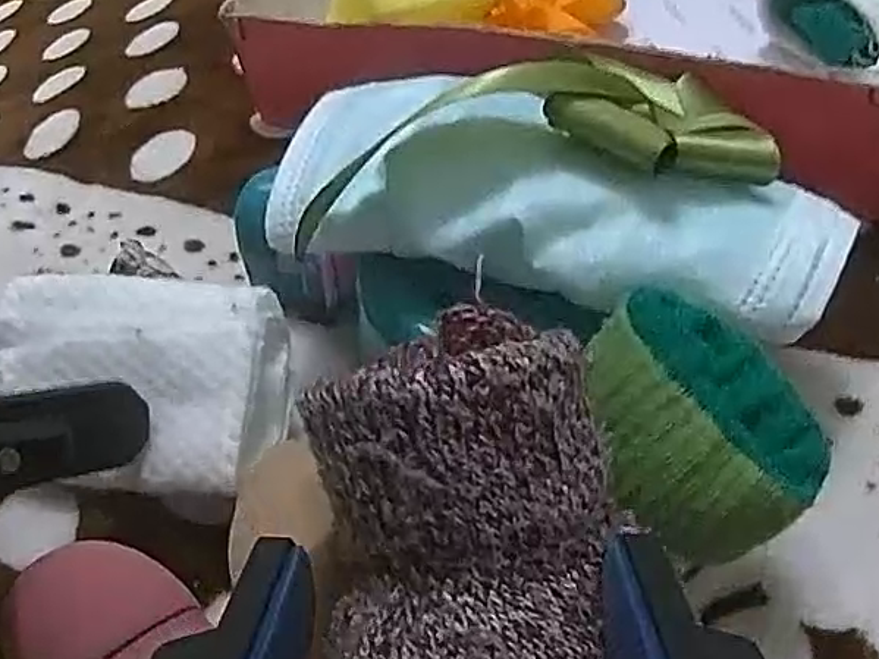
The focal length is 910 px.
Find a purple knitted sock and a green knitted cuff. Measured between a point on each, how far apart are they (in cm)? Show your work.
Purple knitted sock: pixel (461, 533), depth ≈ 12.7 cm
Green knitted cuff: pixel (694, 429), depth ≈ 14.1 cm
Offset across the image ≈ 4.0 cm
Depth offset = 14.1 - 12.7 = 1.4 cm
Total distance = sqrt(offset across the image^2 + depth offset^2) = sqrt(4.0^2 + 1.4^2) = 4.2 cm
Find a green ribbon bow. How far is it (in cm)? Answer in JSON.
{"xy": [650, 119], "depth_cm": 18.3}
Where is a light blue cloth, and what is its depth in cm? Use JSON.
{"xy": [580, 222], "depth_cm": 17.8}
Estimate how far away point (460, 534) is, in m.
0.13
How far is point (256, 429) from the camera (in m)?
0.18
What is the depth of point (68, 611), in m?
0.15
